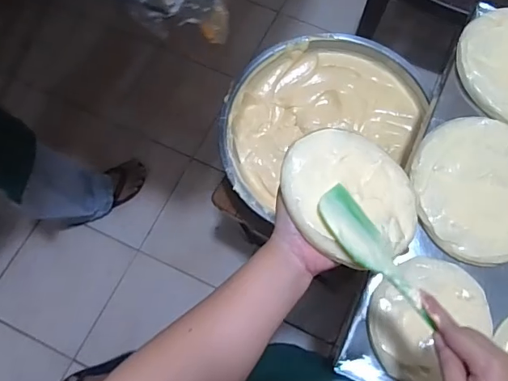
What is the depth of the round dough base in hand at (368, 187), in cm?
45.5
